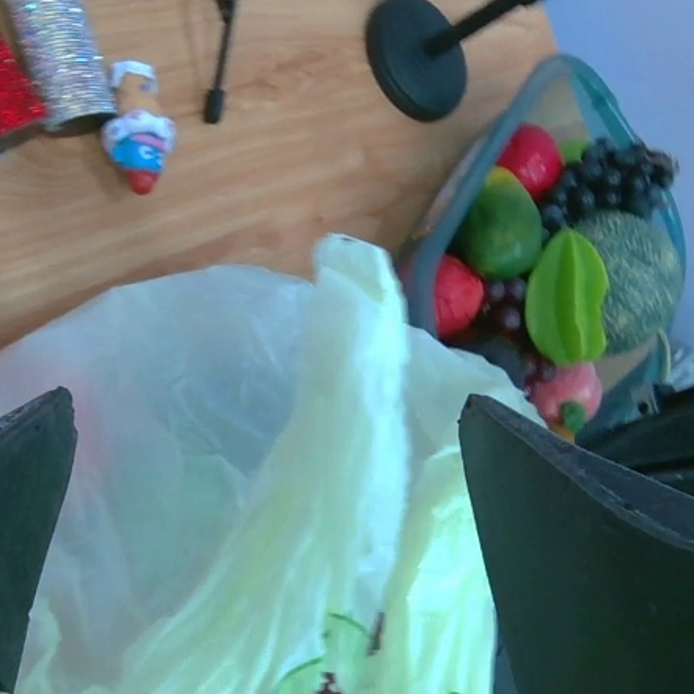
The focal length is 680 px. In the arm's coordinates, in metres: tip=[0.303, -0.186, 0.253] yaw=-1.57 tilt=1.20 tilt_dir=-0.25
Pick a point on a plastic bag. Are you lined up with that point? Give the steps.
Plastic bag: pixel (267, 517)
Where the gripper would land if lowered vertically: (12, 450)
Error right in the image ≈ 0.021 m
Error up in the image ≈ -0.026 m
Image right, in the arm's axes = (cos(yaw), sin(yaw)) = (cos(-1.57), sin(-1.57)) = (0.001, -1.000)
Image up, in the arm's axes = (-sin(yaw), cos(yaw)) = (1.000, 0.001)
Move = error right × image right + error up × image up = 0.021 × (0.001, -1.000) + (-0.026) × (1.000, 0.001) = (-0.026, -0.021) m
Target = tip + move = (0.303, -0.186) + (-0.026, -0.021) = (0.277, -0.207) m
Length of the move = √((-0.026)² + (-0.021)²) = 0.033 m
Lined up (within 0.02 m)? 0.033 ≥ 0.02, so no
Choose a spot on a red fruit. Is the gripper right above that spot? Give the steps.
Red fruit: pixel (457, 278)
Where the gripper would land if lowered vertically: (12, 450)
Error right in the image ≈ 0.269 m
Error up in the image ≈ 0.124 m
Image right, in the arm's axes = (cos(yaw), sin(yaw)) = (cos(-1.57), sin(-1.57)) = (0.001, -1.000)
Image up, in the arm's axes = (-sin(yaw), cos(yaw)) = (1.000, 0.001)
Move = error right × image right + error up × image up = 0.269 × (0.001, -1.000) + 0.124 × (1.000, 0.001) = (0.124, -0.269) m
Target = tip + move = (0.303, -0.186) + (0.124, -0.269) = (0.427, -0.455) m
Length of the move = √(0.124² + (-0.269)²) = 0.296 m
Lined up (within 0.02 m)? 0.296 ≥ 0.02, so no
